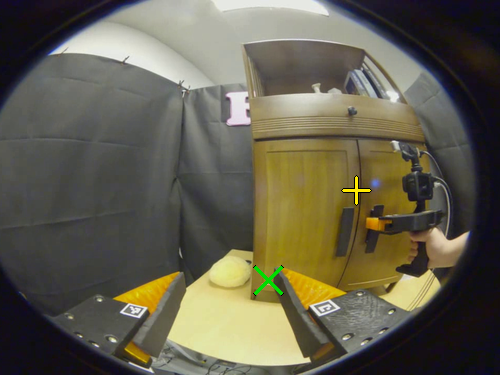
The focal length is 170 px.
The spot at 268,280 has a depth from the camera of 16.6 in.
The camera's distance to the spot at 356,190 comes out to 14.0 in.
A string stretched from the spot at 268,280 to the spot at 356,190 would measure 14.6 in.
